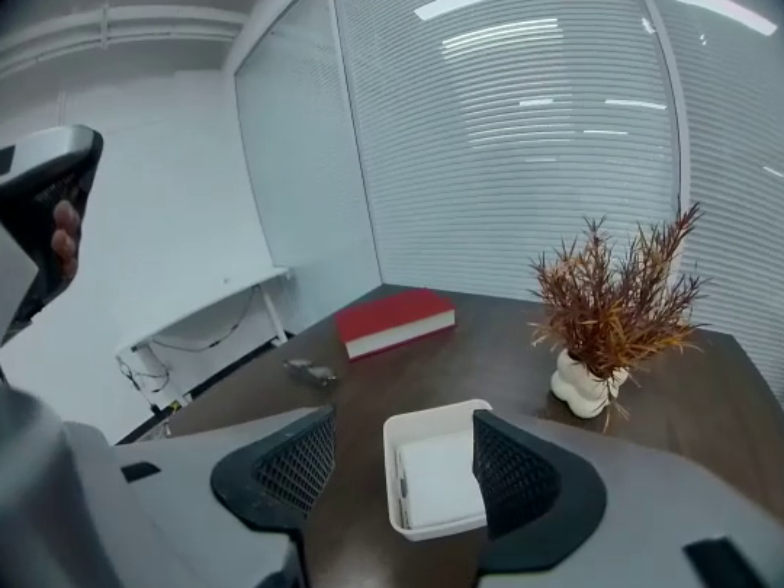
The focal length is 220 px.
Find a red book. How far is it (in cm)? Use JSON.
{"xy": [379, 324], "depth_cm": 48.5}
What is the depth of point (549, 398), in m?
0.282
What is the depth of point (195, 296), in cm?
117.6
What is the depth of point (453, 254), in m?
0.754
